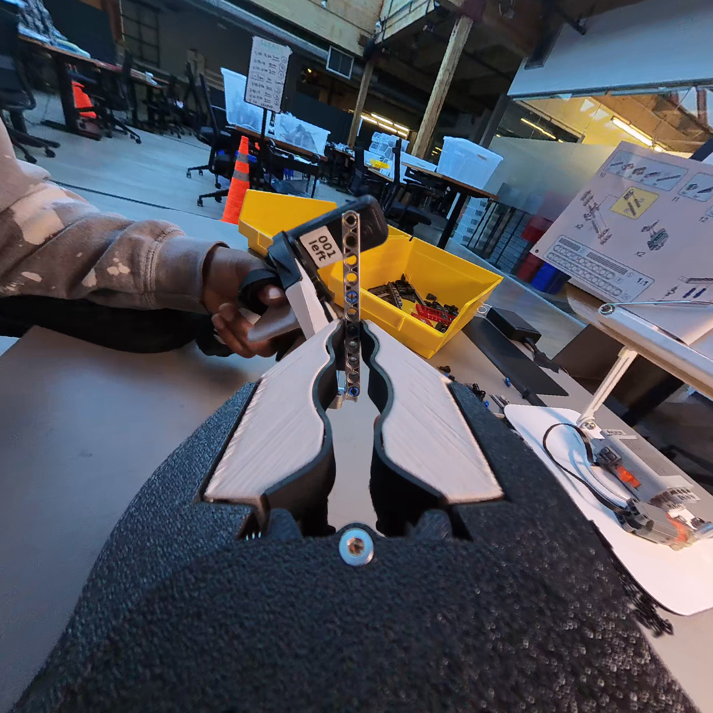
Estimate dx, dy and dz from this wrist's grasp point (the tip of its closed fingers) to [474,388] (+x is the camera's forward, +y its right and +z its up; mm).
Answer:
(257, 161, -58)

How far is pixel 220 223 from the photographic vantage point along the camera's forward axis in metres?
0.668

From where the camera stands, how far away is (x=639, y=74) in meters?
3.336

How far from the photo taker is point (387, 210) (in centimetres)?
301.8

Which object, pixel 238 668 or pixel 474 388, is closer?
pixel 238 668

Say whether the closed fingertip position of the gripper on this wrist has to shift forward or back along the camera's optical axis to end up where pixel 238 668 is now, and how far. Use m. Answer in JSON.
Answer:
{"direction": "back", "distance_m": 0.113}

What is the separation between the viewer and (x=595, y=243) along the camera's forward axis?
0.315 metres

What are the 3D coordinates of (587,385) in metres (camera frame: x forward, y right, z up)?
(2.214, 1.709, -0.213)

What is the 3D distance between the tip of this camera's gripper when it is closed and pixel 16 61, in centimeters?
420.1

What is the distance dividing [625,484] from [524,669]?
0.400 metres

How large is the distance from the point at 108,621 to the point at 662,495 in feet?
1.461

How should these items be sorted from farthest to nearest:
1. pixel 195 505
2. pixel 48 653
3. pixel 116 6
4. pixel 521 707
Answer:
pixel 116 6, pixel 48 653, pixel 195 505, pixel 521 707

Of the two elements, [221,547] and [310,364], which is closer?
[221,547]

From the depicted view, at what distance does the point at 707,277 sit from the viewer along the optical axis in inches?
9.94

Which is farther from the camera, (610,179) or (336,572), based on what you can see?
(610,179)

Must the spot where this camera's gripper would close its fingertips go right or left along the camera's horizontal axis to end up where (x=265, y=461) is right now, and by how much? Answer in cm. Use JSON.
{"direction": "left", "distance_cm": 2.2}

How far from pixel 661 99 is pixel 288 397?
5803mm

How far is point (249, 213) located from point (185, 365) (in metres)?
0.397

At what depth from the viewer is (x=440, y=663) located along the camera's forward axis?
1.57 inches

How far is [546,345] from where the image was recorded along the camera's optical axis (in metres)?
2.757

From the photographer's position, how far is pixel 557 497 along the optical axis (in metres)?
0.064

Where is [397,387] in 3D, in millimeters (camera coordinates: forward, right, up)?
(94, 13, -10)

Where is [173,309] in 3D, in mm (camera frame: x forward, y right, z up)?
(340, -207, 53)

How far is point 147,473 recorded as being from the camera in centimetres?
20.4

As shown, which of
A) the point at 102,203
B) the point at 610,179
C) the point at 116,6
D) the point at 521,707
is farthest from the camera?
the point at 116,6

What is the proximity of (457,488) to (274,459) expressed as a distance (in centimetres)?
4.3

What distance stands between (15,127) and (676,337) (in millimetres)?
4811
